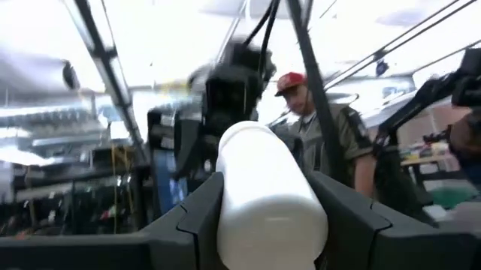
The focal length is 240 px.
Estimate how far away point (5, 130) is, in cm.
402.8
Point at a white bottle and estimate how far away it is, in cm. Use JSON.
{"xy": [273, 220], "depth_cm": 7.6}
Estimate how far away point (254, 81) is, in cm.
27.3
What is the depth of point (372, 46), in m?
4.174
